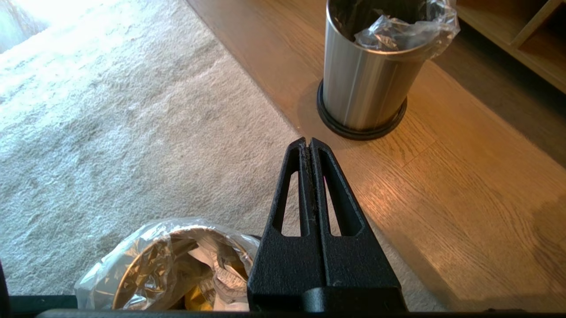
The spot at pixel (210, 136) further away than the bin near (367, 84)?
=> yep
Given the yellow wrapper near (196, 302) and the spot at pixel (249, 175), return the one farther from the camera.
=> the spot at pixel (249, 175)
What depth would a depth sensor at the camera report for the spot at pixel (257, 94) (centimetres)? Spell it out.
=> seventy-eight centimetres
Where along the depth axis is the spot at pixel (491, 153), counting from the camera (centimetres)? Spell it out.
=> sixty-seven centimetres
